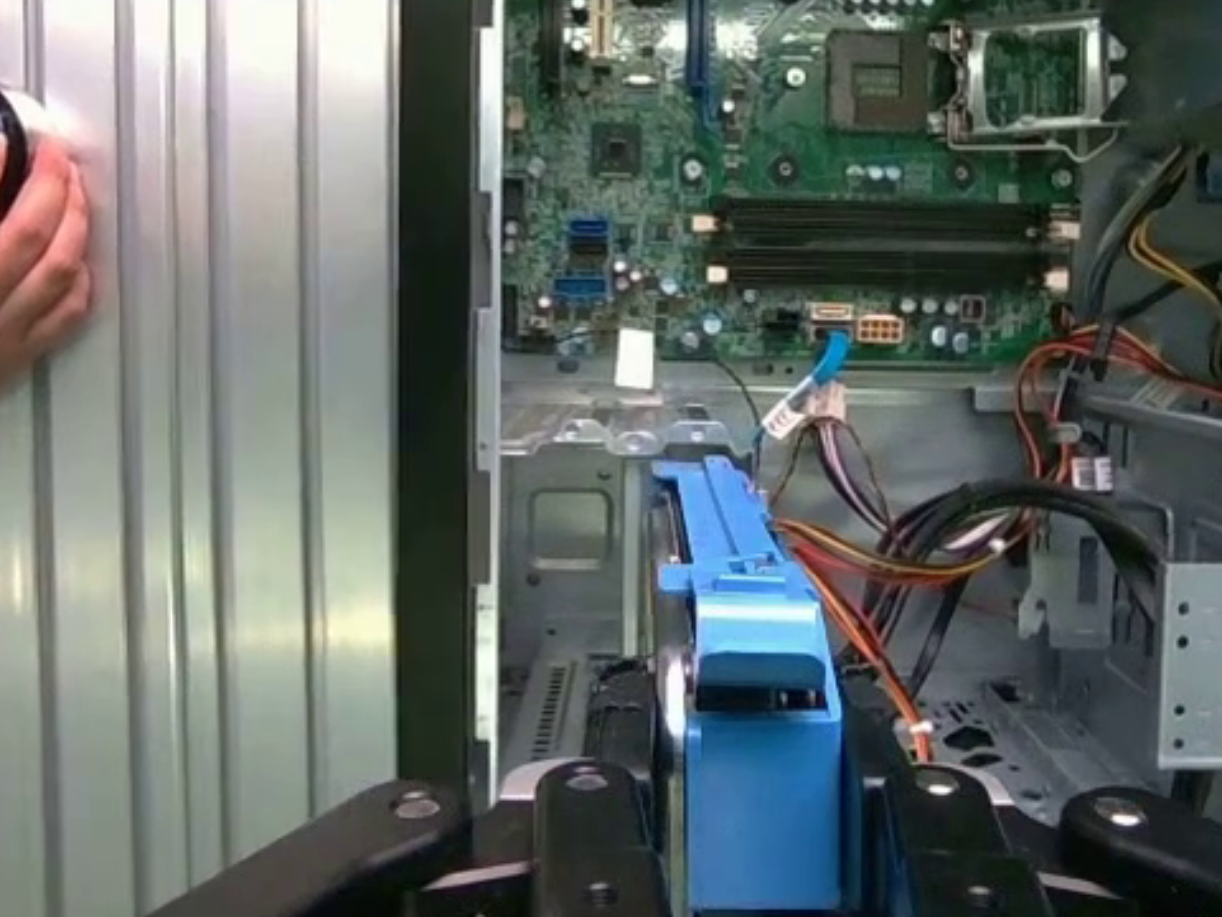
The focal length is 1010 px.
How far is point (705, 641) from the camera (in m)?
0.13
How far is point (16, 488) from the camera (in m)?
0.44
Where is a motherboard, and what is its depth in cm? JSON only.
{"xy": [745, 179], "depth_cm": 42.4}
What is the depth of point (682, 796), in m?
0.13
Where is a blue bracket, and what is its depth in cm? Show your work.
Position in the image: (768, 717)
Opposite edges: (694, 691), (834, 678)
Size in the image = √((834 - 694)² + (691 - 678)²) = 141 px
True size ≈ 1.9 cm
Depth = focal length · true size / size in the image = 1010 · 1.9 / 141 = 13.6 cm
